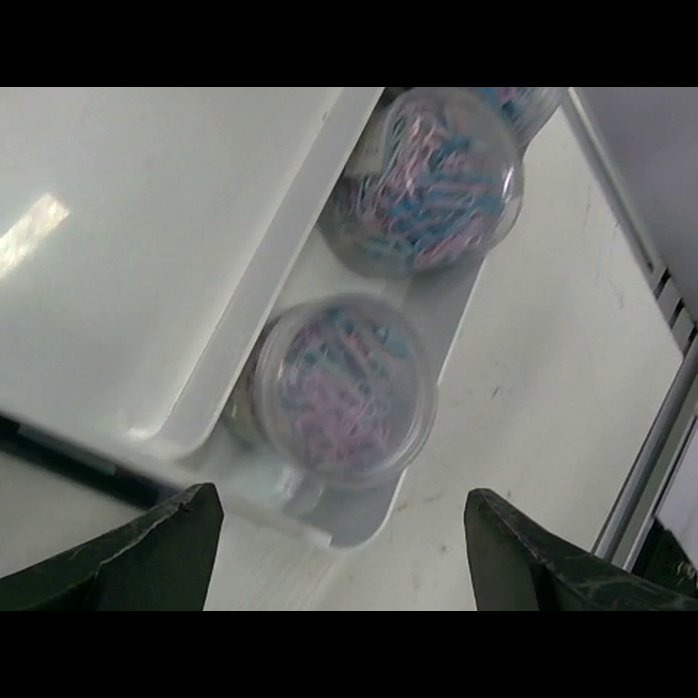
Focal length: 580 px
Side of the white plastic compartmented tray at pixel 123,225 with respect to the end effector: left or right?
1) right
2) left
2) left
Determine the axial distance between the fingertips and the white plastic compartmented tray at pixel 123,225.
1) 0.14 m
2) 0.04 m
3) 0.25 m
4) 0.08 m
4) 0.08 m
